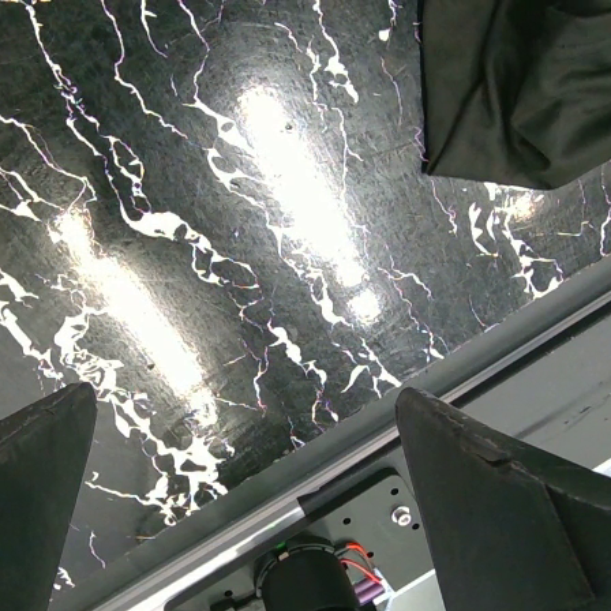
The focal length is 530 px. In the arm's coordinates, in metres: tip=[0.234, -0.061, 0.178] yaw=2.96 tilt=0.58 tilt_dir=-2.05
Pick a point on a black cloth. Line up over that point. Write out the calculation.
Black cloth: pixel (543, 87)
Where the gripper would land: (193, 276)
Error right in the picture ≈ 0.173 m
Error up in the picture ≈ 0.103 m
Picture right, in the arm's axes = (cos(yaw), sin(yaw)) = (cos(2.96), sin(2.96)) = (-0.984, 0.181)
Picture up, in the arm's axes = (-sin(yaw), cos(yaw)) = (-0.181, -0.984)
Move = error right × picture right + error up × picture up = 0.173 × (-0.984, 0.181) + 0.103 × (-0.181, -0.984) = (-0.189, -0.070) m
Goal = tip + move = (0.234, -0.061) + (-0.189, -0.070) = (0.045, -0.131) m
Distance to move = √((-0.189)² + (-0.070)²) = 0.202 m
Lined up to begin with (within 0.02 m)? 0.202 ≥ 0.02, so no
